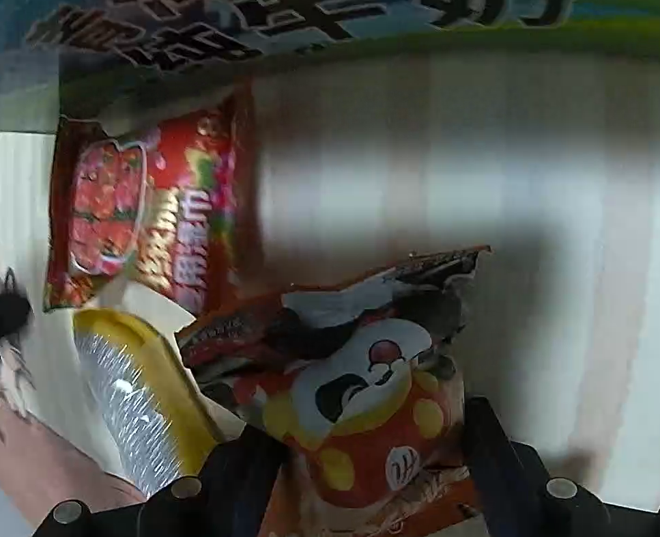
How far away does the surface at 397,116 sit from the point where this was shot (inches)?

Looks like 4.1 inches.

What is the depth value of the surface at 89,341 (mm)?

156 millimeters or so.

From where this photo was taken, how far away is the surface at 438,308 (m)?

Roughly 0.099 meters from the viewpoint.

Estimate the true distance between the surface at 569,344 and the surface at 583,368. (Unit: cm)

About 0.8 centimeters, straight-line.

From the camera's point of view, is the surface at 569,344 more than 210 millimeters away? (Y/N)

N

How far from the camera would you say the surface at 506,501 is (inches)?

Maybe 2.7 inches.

